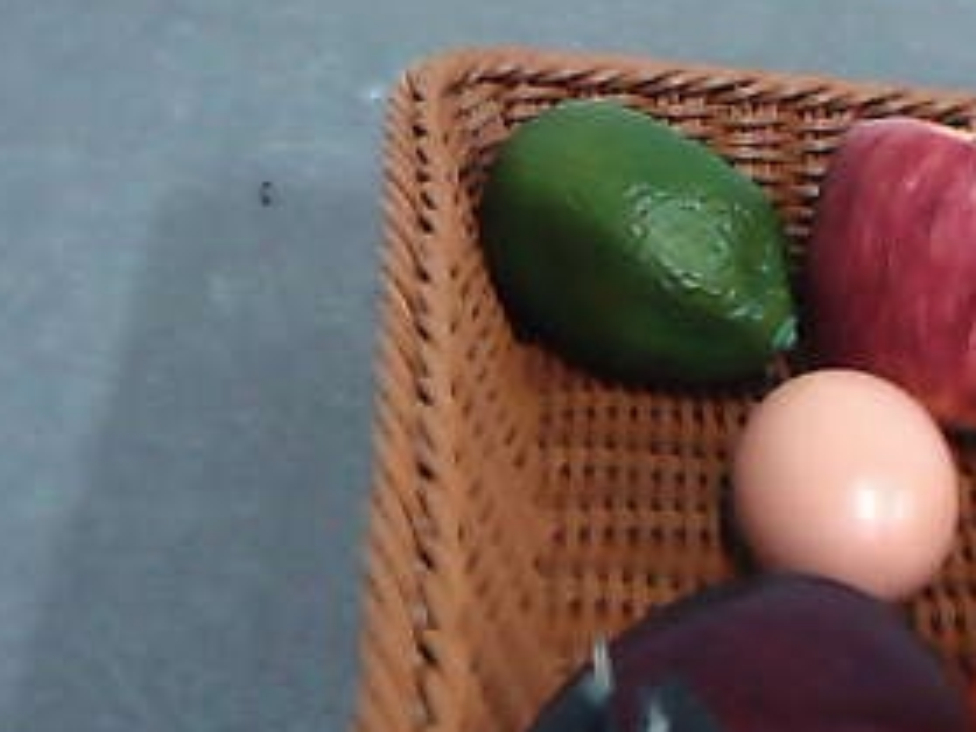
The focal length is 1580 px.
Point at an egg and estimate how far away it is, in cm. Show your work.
Pixel: (848, 481)
Opposite edges: (735, 450), (955, 505)
Span in pixels = sqrt((955 - 735)^2 + (505 - 450)^2) = 227 px
Actual span ≈ 4.4 cm
Distance = focal length * actual span / span in pixels = 1580 * 4.4 / 227 = 30.6 cm
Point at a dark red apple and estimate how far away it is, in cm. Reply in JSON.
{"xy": [809, 667], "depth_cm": 21.5}
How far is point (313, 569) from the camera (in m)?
0.324
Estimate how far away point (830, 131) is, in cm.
42.2
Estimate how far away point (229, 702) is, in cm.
29.0
